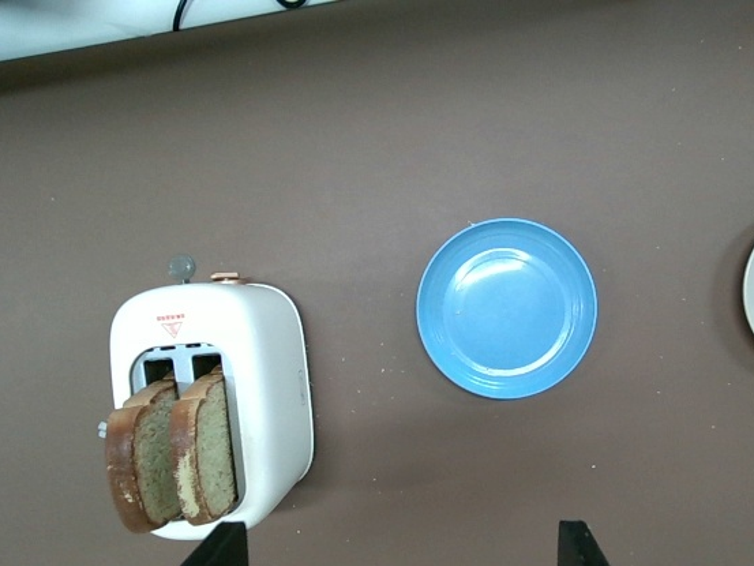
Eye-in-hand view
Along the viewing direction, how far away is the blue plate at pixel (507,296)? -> 59.6 cm
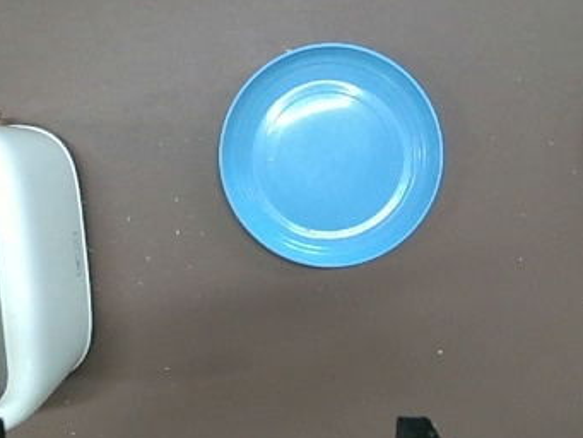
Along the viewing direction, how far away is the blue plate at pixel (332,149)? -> 60.3 cm
